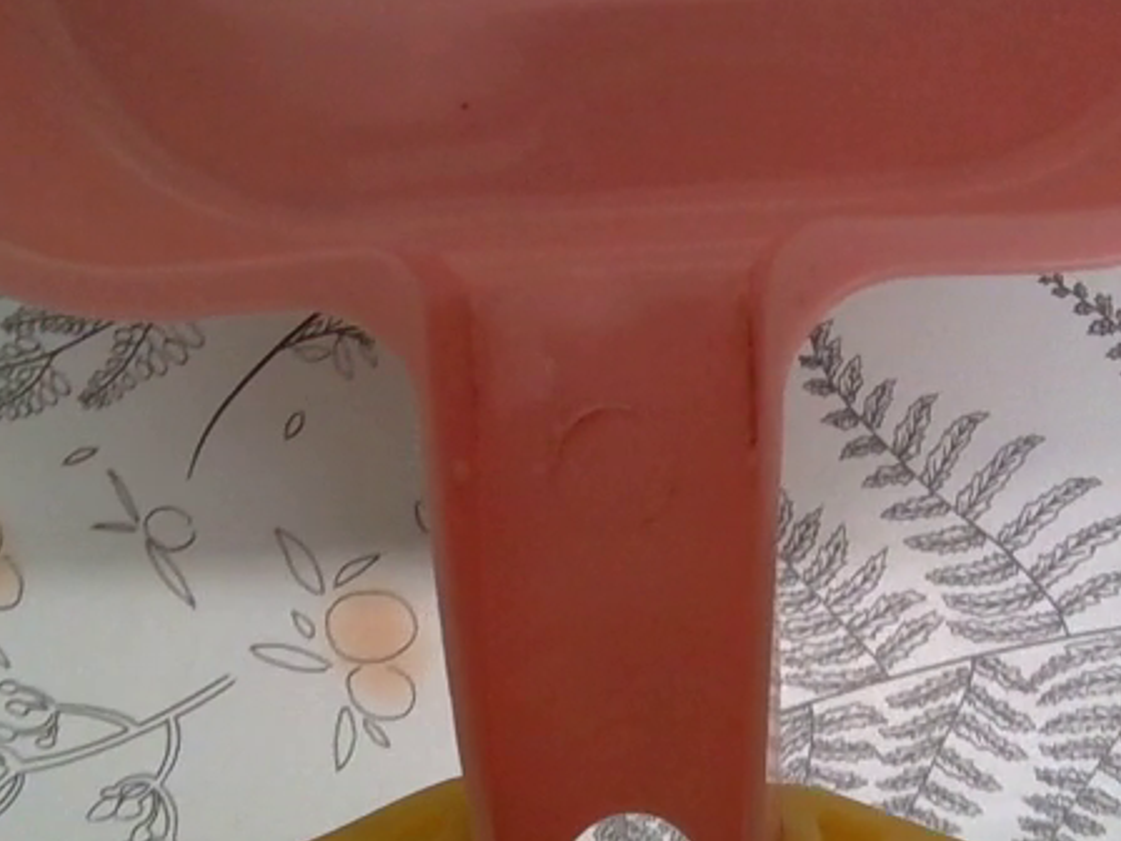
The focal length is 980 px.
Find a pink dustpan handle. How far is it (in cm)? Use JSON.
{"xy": [601, 414], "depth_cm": 6.7}
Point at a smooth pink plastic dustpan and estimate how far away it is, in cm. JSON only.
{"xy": [581, 136], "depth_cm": 10.0}
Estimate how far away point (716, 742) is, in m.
0.073
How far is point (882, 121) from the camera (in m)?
0.098
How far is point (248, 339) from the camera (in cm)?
12.6
